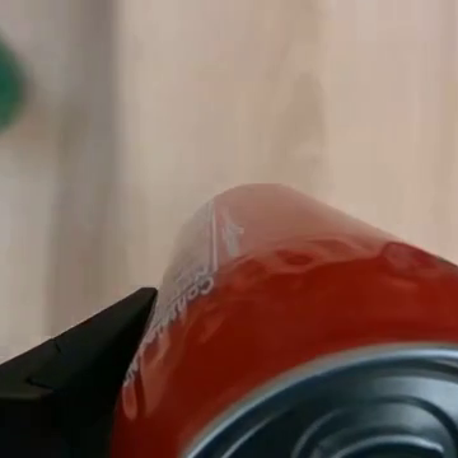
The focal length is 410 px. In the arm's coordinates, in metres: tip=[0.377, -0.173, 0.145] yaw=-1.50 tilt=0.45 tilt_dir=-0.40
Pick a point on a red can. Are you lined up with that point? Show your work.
Red can: pixel (318, 305)
Going straight down, the gripper lands at: (293, 301)
Error right in the image ≈ -0.015 m (measured parallel to the ground, though from here the point appears right of the landing spot)
Error up in the image ≈ 0.007 m
Image right, in the arm's axes = (cos(yaw), sin(yaw)) = (cos(-1.50), sin(-1.50)) = (0.071, -0.997)
Image up, in the arm's axes = (-sin(yaw), cos(yaw)) = (0.997, 0.071)
Move = error right · image right + error up · image up = -0.015 · (0.071, -0.997) + 0.007 · (0.997, 0.071) = (0.006, 0.015) m
Goal = tip + move = (0.377, -0.173) + (0.006, 0.015) = (0.383, -0.158) m
Distance to move = √(0.006² + 0.015²) = 0.016 m
Lined up (within 0.02 m)? 0.016 < 0.02, so yes
